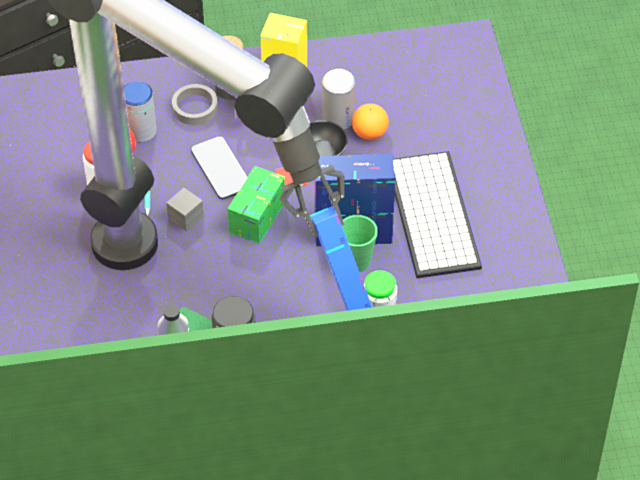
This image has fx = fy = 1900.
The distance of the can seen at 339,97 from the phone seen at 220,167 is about 0.28 m.
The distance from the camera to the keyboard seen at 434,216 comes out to 3.78 m.
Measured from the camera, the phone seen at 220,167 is 3.86 m away.
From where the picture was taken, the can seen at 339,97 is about 3.85 m away.
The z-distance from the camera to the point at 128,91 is 3.84 m.
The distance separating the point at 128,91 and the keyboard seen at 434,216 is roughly 0.67 m.
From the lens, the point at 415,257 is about 3.71 m away.
